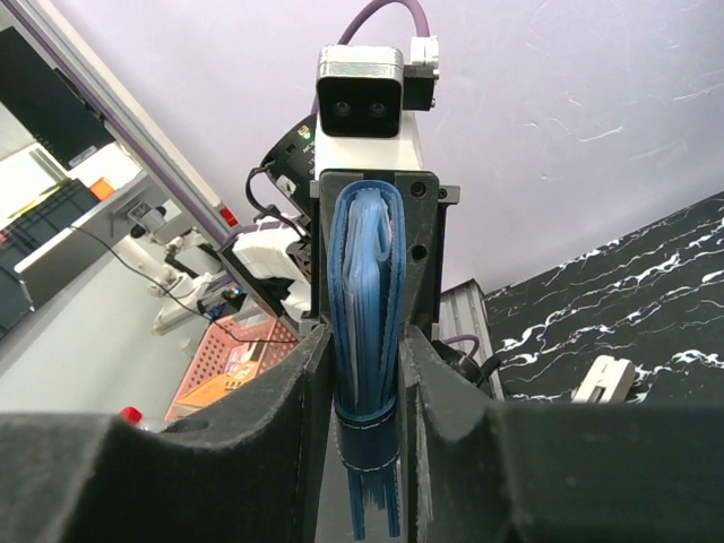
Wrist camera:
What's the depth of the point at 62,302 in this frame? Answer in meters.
2.523 meters
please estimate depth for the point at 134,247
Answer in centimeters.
109.9 centimeters
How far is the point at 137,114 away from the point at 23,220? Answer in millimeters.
2255 millimeters
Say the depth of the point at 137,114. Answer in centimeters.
69.7 centimeters
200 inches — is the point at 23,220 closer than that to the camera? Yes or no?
yes
